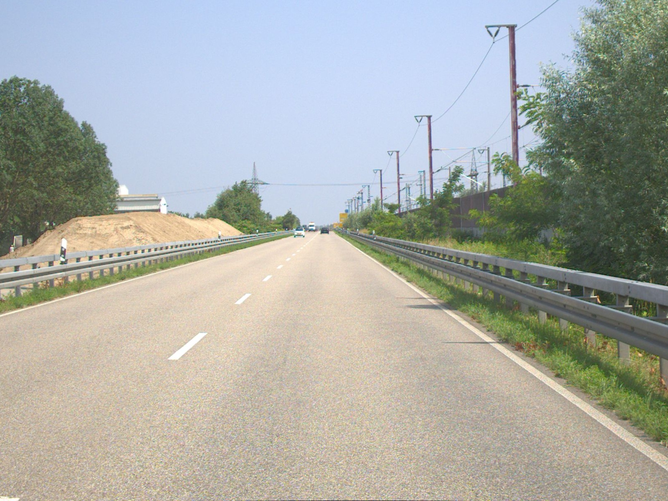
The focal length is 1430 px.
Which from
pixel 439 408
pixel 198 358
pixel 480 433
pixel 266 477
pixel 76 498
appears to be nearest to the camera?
pixel 76 498

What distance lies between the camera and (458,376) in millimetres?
14193

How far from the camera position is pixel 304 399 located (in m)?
12.3

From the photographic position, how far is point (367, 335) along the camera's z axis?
19087 millimetres

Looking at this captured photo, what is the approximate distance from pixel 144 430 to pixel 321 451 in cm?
164

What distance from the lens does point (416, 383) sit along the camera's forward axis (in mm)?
13674

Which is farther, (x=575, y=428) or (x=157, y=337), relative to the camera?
(x=157, y=337)

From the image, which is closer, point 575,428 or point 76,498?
point 76,498

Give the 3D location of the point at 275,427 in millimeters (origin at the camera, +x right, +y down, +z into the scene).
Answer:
(-438, 1313, 10683)

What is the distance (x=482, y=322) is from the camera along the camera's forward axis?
21673mm

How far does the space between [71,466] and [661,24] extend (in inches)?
678

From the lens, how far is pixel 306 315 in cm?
2350

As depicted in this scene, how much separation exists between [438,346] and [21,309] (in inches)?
410

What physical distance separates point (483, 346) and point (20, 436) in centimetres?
854

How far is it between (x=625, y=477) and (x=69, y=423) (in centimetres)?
435

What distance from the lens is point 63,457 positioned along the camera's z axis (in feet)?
30.5

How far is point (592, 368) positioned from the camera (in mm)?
14220

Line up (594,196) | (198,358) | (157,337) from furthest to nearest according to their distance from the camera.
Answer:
(594,196)
(157,337)
(198,358)

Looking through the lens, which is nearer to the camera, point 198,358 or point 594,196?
point 198,358

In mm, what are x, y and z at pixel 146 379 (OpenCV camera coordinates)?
(-1814, 1241, 13876)

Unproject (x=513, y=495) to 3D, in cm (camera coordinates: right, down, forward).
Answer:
(101, 137, 803)

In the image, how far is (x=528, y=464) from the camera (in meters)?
9.09

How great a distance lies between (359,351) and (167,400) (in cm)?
497
